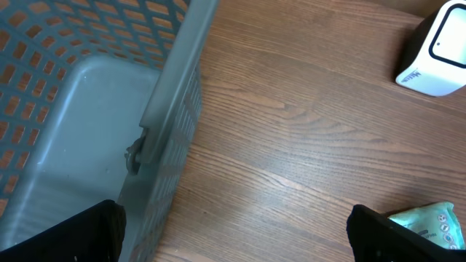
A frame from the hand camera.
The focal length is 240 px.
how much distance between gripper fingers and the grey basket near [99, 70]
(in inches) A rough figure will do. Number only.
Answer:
16
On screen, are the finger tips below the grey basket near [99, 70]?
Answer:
yes
